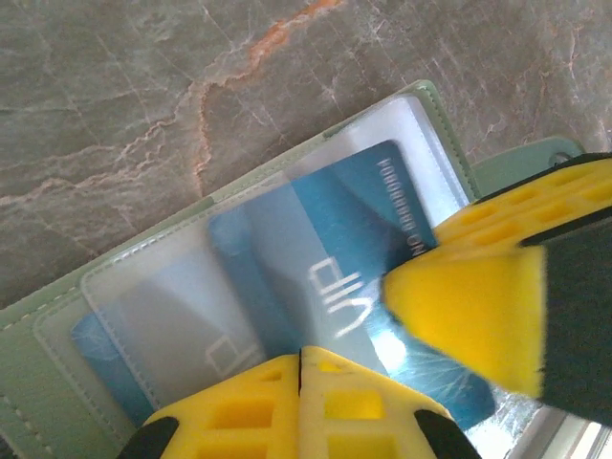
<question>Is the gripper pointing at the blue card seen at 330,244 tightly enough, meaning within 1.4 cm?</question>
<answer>no</answer>
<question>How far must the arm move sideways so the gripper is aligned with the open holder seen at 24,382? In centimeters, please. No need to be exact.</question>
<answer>left: 5 cm</answer>
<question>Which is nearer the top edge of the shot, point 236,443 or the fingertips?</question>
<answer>the fingertips</answer>
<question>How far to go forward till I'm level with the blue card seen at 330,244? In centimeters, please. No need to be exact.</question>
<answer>about 2 cm</answer>
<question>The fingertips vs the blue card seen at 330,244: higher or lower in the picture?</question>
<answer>lower</answer>
